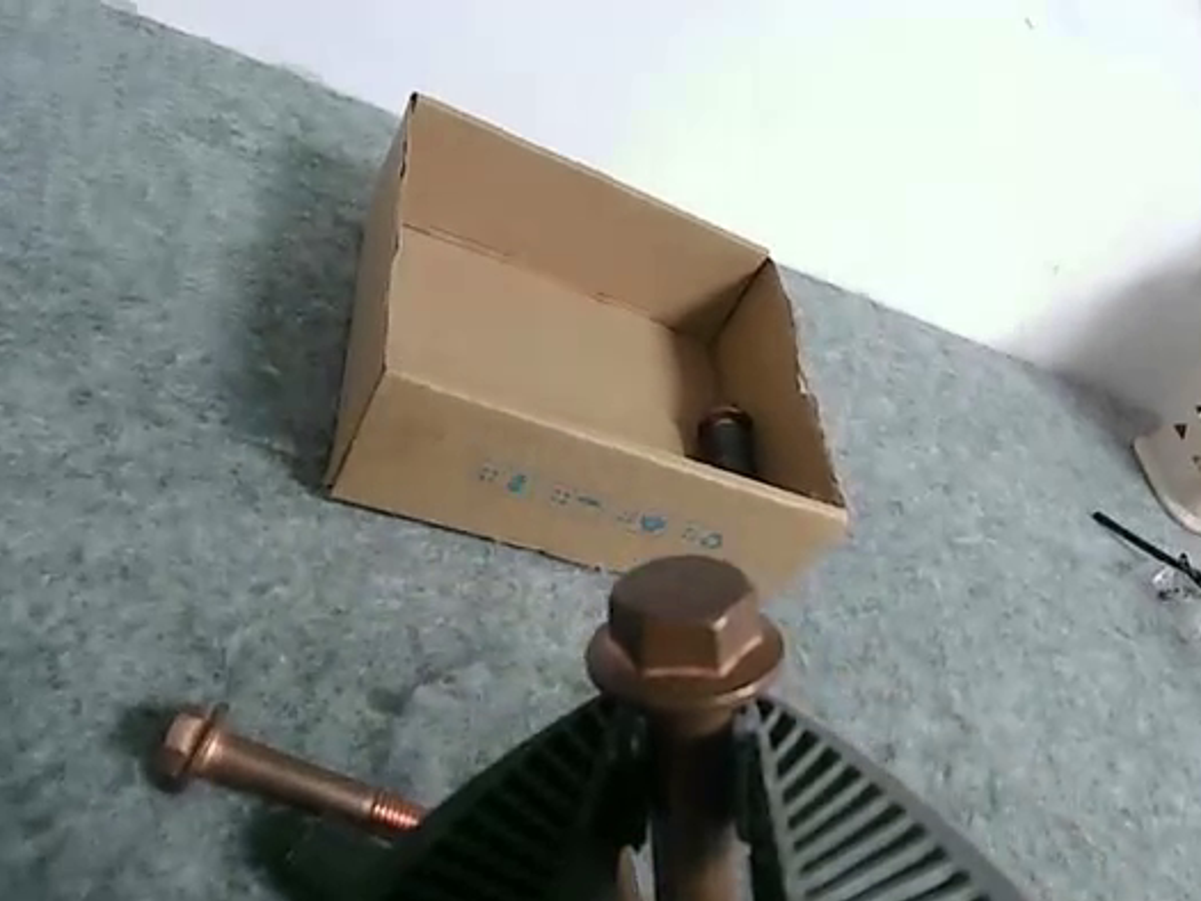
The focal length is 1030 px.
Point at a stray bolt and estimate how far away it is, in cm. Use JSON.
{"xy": [275, 774], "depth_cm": 22.6}
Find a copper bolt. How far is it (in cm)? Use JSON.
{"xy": [685, 639], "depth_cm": 10.7}
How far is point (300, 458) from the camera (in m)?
0.296
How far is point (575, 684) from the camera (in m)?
0.295
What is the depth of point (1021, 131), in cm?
50.5
